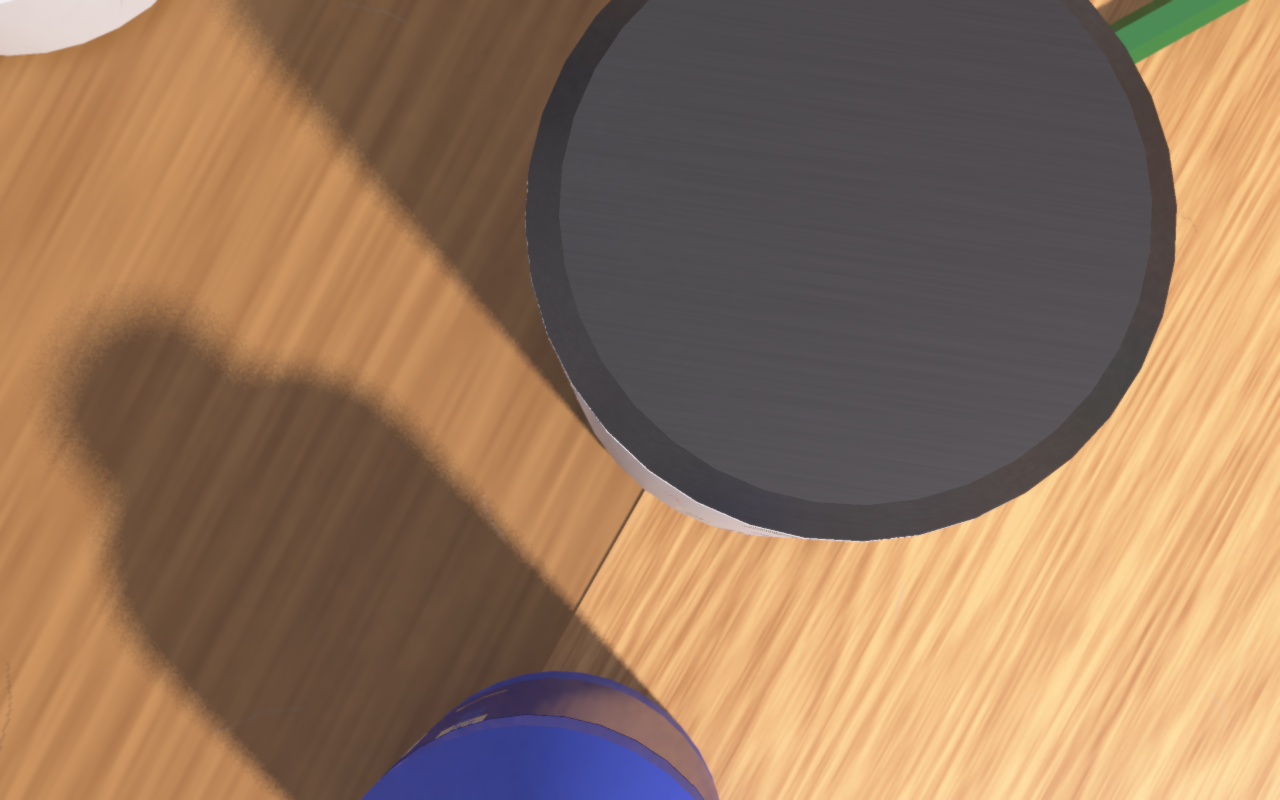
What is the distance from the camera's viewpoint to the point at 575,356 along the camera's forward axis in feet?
0.641

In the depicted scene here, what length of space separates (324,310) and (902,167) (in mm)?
139

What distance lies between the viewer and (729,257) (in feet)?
0.636

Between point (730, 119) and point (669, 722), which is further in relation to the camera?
point (669, 722)

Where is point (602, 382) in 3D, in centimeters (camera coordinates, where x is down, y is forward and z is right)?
(-0.2, 19.4, -0.4)

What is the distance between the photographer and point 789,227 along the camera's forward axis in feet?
0.637

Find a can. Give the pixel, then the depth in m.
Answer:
(849, 251), 0.194 m

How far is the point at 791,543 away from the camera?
0.301m

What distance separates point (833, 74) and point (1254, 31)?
14.5cm

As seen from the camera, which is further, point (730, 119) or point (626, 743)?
point (626, 743)

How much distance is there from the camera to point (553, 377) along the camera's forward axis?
11.97 inches

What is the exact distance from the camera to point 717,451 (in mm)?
192

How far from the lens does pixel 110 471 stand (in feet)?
0.994

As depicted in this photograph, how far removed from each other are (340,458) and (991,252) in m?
0.144

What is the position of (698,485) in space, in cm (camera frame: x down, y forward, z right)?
(1.0, 19.4, 0.7)

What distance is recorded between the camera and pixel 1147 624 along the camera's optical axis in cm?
30.0

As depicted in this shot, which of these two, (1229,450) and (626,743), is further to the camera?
(1229,450)
